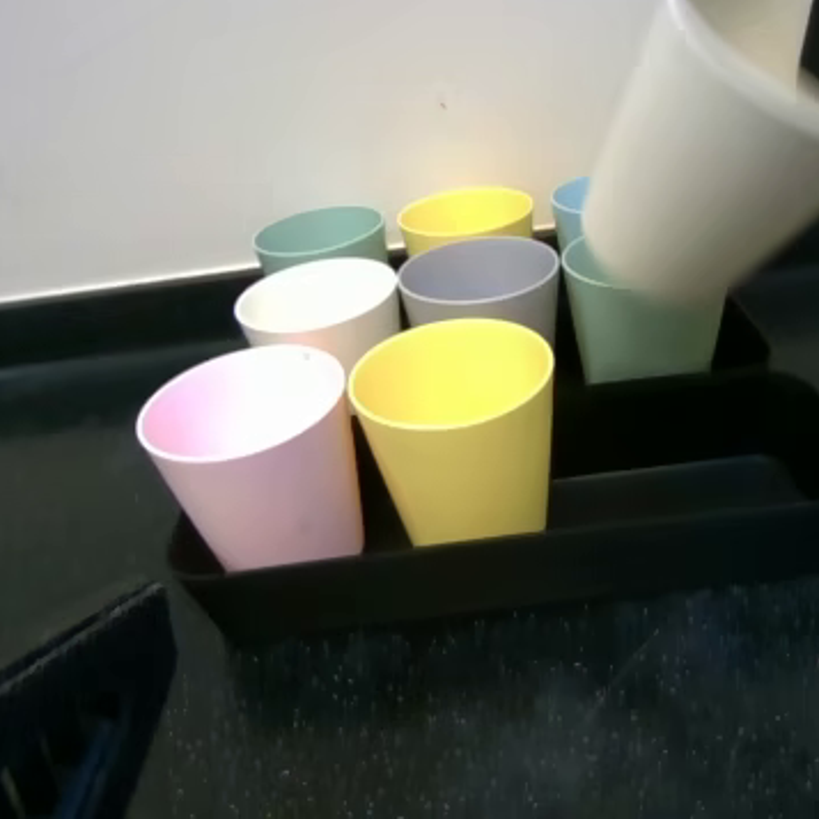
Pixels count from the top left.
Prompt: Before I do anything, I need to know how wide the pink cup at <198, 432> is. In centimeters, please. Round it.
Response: 6 centimeters

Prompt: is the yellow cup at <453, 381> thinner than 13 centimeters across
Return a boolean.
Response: true

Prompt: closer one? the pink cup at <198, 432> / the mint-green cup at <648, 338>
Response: the pink cup

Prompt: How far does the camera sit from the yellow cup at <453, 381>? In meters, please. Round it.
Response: 0.30 meters

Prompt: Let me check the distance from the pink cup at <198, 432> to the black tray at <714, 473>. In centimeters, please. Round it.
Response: 22 centimeters

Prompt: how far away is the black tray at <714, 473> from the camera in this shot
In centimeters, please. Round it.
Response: 33 centimeters

